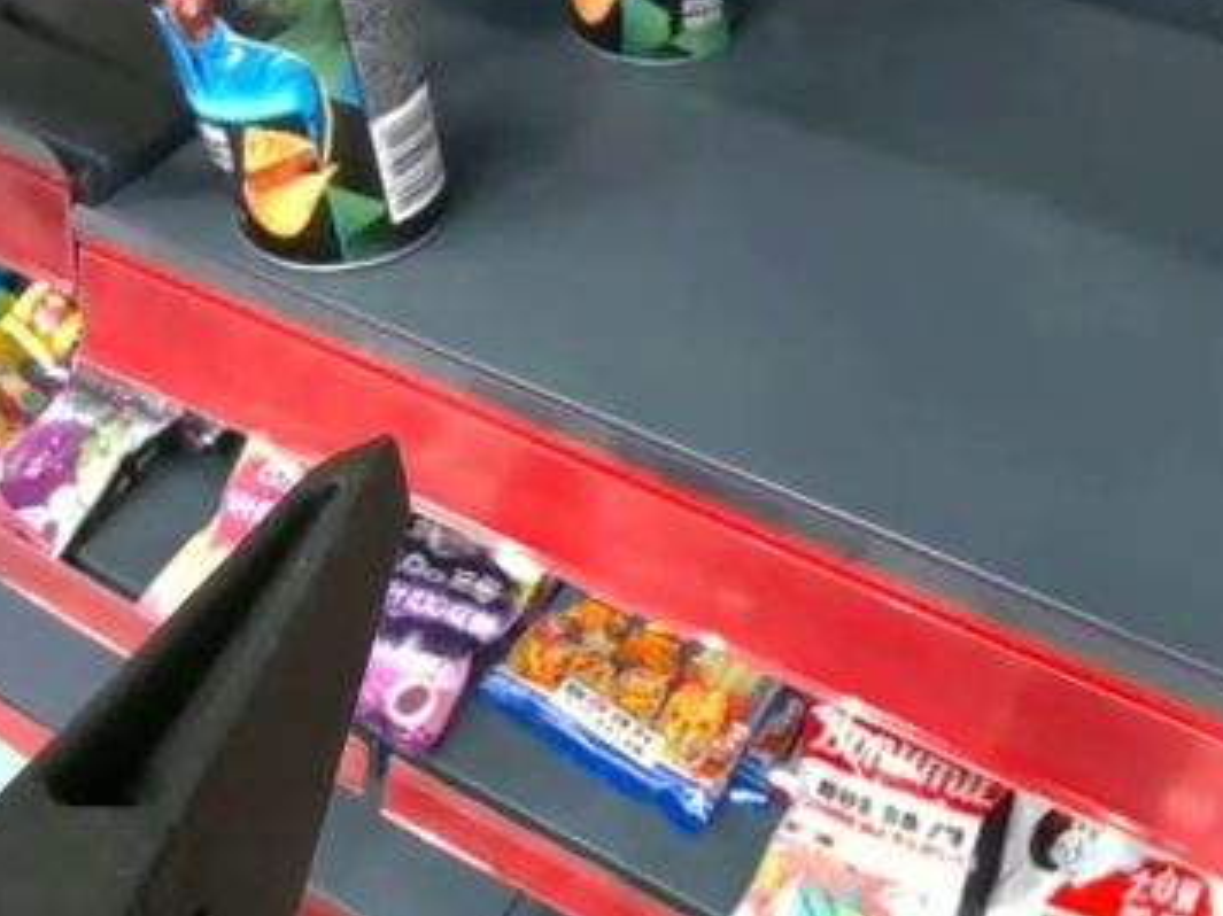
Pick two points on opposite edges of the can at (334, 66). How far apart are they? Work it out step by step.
Real size ≈ 5.8 cm
Edge pixels: (185, 90), (420, 53)
Apparent size = sqrt((420 - 185)^2 + (90 - 53)^2) = 238 px
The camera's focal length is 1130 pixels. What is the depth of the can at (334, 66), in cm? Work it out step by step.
Depth = focal length * real size / apparent size = 1130 * 5.8 / 238 = 27.5 cm
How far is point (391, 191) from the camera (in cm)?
31.4
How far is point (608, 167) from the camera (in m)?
0.364
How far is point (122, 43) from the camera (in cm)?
40.4
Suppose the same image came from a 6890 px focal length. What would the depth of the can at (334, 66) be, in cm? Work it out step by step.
Depth = focal length * real size / apparent size = 6890 * 5.8 / 238 = 167.9 cm
